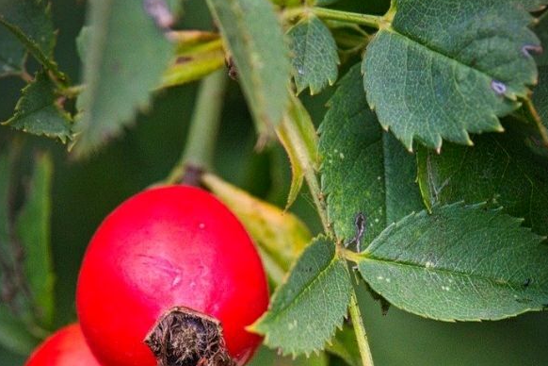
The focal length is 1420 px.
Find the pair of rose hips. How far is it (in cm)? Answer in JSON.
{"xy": [137, 351], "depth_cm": 9.8}
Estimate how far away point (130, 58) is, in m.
0.079
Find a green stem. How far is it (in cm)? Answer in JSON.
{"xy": [202, 124], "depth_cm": 12.5}
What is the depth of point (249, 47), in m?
0.084
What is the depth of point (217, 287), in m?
0.096
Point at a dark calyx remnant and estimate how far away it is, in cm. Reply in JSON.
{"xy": [189, 348], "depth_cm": 9.5}
